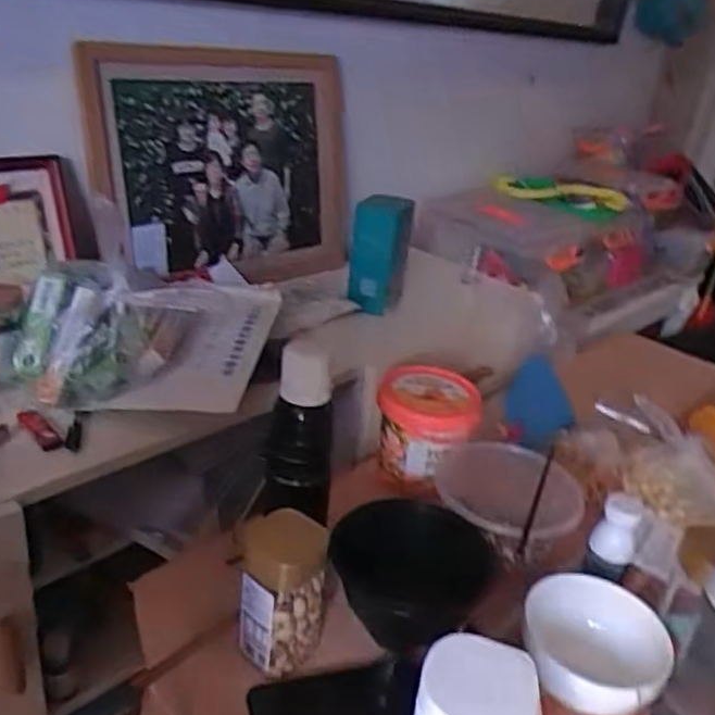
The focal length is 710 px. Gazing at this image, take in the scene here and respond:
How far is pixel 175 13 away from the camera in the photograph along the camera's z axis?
3.407 feet

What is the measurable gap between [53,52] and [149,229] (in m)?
0.271

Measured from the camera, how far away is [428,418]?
2.852ft

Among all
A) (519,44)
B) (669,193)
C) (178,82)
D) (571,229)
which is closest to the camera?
(178,82)

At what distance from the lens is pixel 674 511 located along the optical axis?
0.895 meters

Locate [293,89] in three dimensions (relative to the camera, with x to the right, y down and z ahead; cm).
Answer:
(-10.9, -45.8, 120.5)

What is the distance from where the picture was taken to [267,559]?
23.48 inches

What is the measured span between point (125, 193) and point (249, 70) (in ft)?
0.983

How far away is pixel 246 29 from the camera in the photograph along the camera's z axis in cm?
111.6

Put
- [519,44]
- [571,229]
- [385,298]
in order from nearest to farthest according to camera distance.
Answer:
[385,298] < [571,229] < [519,44]

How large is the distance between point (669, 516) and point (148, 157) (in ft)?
2.895

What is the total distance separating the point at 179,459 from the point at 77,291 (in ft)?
0.886

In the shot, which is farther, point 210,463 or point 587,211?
point 587,211

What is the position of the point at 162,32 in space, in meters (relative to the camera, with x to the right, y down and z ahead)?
(-0.289, -0.482, 1.044)

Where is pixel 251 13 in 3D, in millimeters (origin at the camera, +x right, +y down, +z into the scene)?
(-167, -542, 1112)

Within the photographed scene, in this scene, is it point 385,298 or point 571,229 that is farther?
point 571,229

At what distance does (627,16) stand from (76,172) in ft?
4.514

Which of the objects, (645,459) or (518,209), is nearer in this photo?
(645,459)

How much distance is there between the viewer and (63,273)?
803 millimetres

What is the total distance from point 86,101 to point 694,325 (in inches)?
67.72

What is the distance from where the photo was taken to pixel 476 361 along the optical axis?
1193mm

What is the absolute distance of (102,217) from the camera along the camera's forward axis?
1053 mm

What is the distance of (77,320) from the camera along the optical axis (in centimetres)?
76.8
